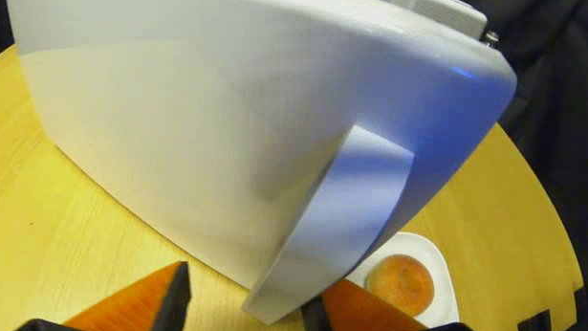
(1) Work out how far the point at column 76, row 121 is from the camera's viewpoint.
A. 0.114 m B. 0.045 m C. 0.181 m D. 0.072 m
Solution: C
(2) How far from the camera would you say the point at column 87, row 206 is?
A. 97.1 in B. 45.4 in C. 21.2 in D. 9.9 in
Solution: D
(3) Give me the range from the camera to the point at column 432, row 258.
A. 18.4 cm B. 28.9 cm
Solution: B
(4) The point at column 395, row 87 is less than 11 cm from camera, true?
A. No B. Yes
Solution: B
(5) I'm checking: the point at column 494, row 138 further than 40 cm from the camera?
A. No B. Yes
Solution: B
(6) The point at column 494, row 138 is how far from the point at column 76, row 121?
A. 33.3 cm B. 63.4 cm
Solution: B
